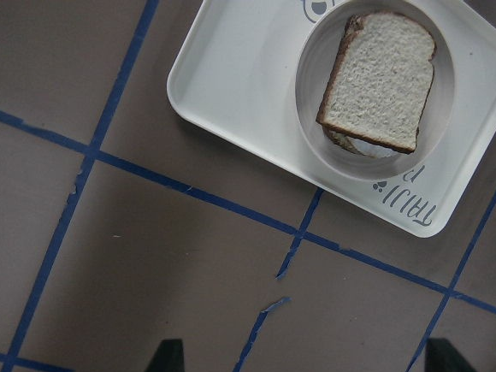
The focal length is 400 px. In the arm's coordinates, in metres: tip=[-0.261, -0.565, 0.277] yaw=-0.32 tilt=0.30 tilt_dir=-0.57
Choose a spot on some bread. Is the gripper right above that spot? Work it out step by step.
Bread: pixel (379, 85)
Spot straight below the gripper: (206, 214)
Error right in the picture ≈ 0.179 m
Error up in the picture ≈ 0.131 m
Picture right, in the arm's axes = (cos(yaw), sin(yaw)) = (cos(-0.32), sin(-0.32)) = (0.949, -0.315)
Picture up, in the arm's axes = (-sin(yaw), cos(yaw)) = (0.315, 0.949)
Move = error right · picture right + error up · picture up = 0.179 · (0.949, -0.315) + 0.131 · (0.315, 0.949) = (0.211, 0.068) m
Goal = tip + move = (-0.261, -0.565) + (0.211, 0.068) = (-0.050, -0.497) m
Length of the move = √(0.211² + 0.068²) = 0.222 m
Lined up (within 0.02 m)? 0.222 ≥ 0.02, so no
